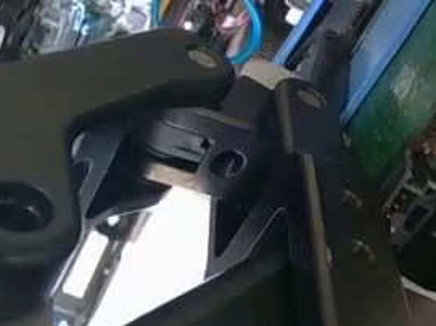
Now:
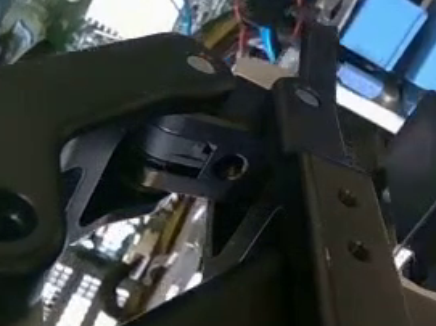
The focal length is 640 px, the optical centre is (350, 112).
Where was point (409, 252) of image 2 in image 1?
hidden
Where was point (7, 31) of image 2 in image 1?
out of view
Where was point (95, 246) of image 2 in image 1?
hidden
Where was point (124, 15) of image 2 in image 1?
out of view
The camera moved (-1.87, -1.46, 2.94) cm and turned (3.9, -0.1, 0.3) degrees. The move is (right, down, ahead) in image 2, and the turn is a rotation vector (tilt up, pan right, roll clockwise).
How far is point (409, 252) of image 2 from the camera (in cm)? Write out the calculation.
Match in image 1: hidden, so can't triangulate
Depth: about 12.8 cm
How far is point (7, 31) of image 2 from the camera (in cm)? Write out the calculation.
Match in image 1: out of view, so can't triangulate
Depth: about 36.8 cm
